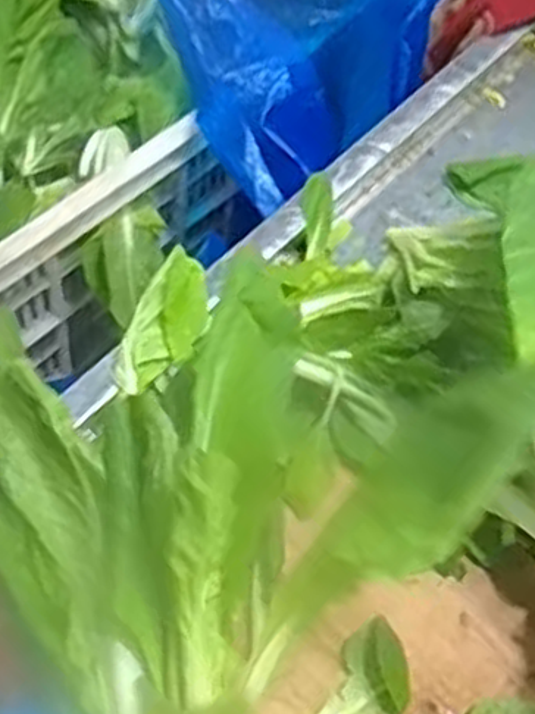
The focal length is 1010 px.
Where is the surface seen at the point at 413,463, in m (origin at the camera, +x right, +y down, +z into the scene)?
(0.045, 0.033, 0.314)

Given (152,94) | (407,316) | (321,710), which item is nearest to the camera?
(321,710)

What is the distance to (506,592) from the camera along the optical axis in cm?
47.6

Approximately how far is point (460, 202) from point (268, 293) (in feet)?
0.78

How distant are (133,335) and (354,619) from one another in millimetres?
171

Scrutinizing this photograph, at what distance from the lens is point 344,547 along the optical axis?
318 millimetres

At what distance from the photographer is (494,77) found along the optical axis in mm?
640

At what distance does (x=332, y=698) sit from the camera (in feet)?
1.45

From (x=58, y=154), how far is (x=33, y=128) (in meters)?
0.03

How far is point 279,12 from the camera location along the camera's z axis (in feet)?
2.67

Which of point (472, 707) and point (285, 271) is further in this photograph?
point (285, 271)

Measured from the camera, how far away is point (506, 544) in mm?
482

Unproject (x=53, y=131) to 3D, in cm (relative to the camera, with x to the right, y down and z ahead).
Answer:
(-16.9, -17.8, 80.0)

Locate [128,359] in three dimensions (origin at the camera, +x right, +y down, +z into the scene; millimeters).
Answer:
(-68, 1, 494)

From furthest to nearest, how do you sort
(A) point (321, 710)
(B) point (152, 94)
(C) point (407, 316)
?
(B) point (152, 94)
(C) point (407, 316)
(A) point (321, 710)

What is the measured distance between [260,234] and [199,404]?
21.9 centimetres

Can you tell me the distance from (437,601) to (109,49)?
22.30 inches

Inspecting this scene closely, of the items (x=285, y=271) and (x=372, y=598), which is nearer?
(x=372, y=598)

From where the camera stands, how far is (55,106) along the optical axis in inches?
31.39

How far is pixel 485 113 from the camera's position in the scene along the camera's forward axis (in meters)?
0.63

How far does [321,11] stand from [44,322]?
0.33 meters

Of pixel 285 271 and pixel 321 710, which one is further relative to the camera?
pixel 285 271

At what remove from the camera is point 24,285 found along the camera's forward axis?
0.75m
